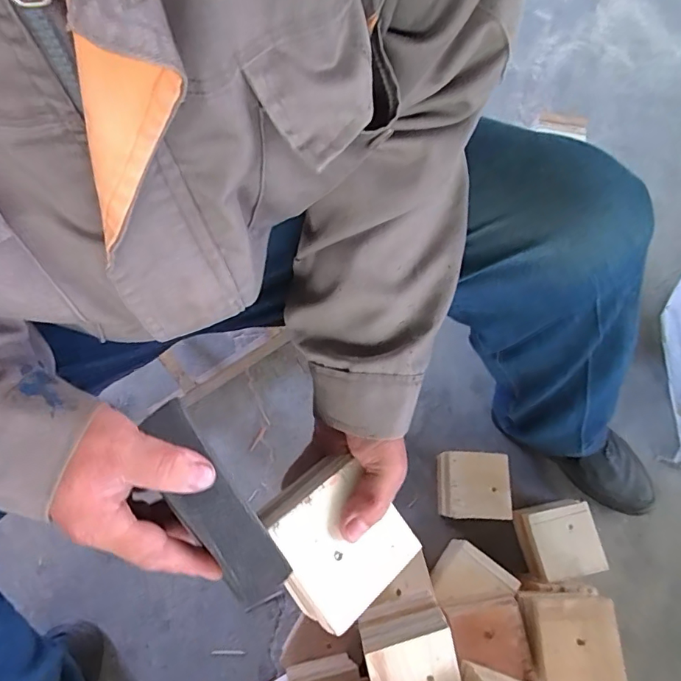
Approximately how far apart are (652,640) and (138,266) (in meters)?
0.896

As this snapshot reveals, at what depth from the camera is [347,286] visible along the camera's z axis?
1.216 feet

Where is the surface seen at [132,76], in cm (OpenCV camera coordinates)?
(-6.6, -8.4, 15.2)

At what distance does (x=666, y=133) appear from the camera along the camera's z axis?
110.1 centimetres

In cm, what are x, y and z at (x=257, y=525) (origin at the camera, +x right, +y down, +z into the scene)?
(-5.6, 12.5, 32.4)

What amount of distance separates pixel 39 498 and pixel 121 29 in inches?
10.36

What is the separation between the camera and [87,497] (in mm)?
284

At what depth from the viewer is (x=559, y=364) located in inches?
21.33

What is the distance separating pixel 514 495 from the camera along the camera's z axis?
73.6cm

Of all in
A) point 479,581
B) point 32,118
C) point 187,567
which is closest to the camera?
point 32,118

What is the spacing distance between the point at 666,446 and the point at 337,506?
29.35 inches

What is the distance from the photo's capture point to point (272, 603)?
708 millimetres

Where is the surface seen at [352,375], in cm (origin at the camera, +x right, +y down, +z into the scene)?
(0.9, 2.8, 37.4)

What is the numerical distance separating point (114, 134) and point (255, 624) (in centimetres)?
71.3

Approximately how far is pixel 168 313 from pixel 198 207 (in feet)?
0.228

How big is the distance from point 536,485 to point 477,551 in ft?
0.532

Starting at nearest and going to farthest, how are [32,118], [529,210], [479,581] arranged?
[32,118] < [529,210] < [479,581]

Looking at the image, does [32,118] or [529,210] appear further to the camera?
[529,210]

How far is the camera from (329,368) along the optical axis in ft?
1.284

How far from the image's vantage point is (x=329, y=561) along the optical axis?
0.351 meters

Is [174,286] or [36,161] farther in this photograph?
[174,286]

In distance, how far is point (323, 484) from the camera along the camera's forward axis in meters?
0.366

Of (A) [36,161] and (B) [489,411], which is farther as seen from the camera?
(B) [489,411]
